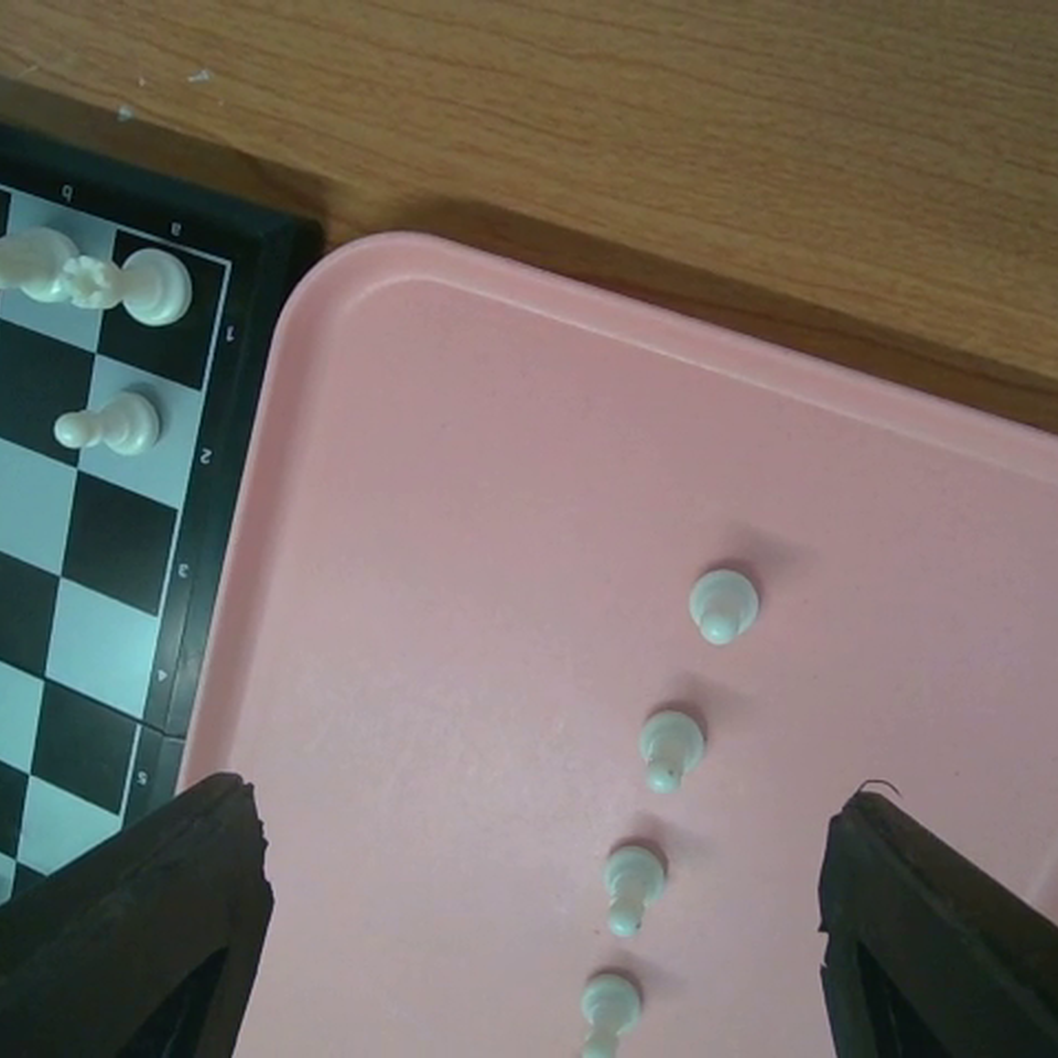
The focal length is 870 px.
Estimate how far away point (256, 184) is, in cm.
21.7
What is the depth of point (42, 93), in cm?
22.7
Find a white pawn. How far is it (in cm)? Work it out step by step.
Location: (126, 424)
Edges: (66, 446), (155, 413)
Size in the image = √((155 − 66)² + (446 − 413)²) = 95 px
Real size ≈ 2.3 cm
Depth = focal length × real size ÷ size in the image = 870 × 2.3 ÷ 95 = 21.1 cm
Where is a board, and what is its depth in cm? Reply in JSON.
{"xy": [27, 583], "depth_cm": 23.9}
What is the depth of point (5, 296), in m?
0.22
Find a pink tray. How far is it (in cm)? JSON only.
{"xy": [508, 457], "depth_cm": 21.1}
